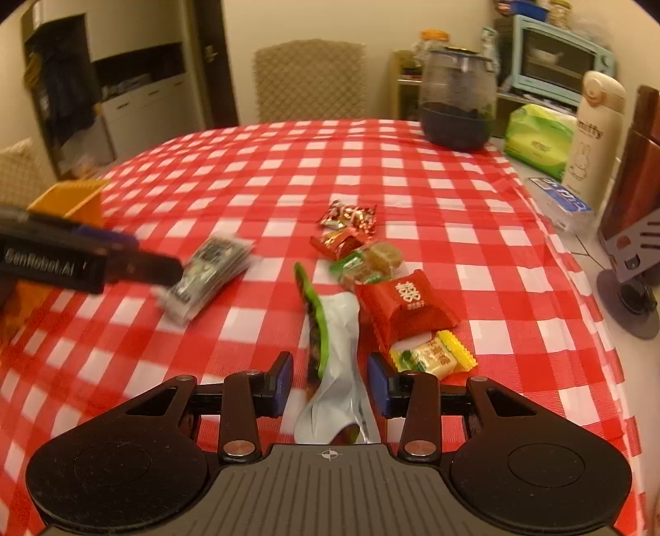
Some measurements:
Input: Next: point column 167, row 111 or point column 356, row 69, which is closer to the camera?
Output: Point column 356, row 69 is nearer.
Input: I need to know which of point column 387, row 108 and point column 410, row 302 is farther from the camera.
Output: Point column 387, row 108 is deeper.
Input: How far away does point column 178, row 109 sit from the point where this was shot?
Output: Roughly 2398 mm.
Input: Distance of point column 248, row 260 from the lens?
Output: Approximately 245 mm.
